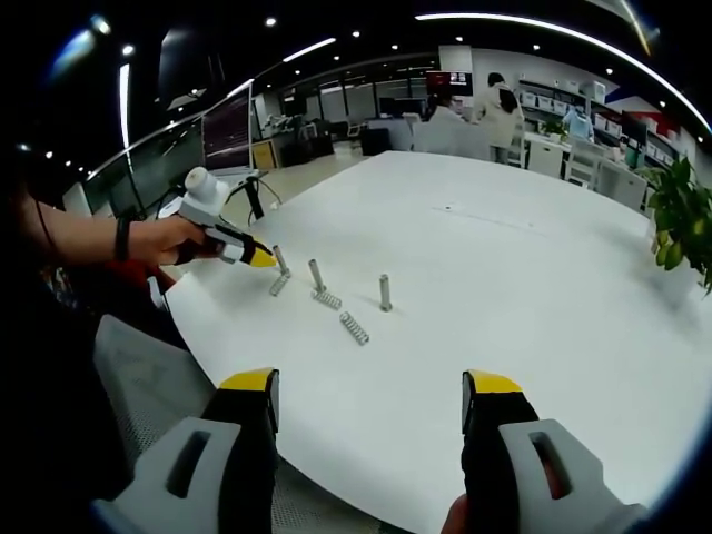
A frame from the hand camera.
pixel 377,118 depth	408.1 cm
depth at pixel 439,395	22.3 cm
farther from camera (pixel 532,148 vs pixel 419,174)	pixel 532,148
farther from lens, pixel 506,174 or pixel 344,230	pixel 506,174
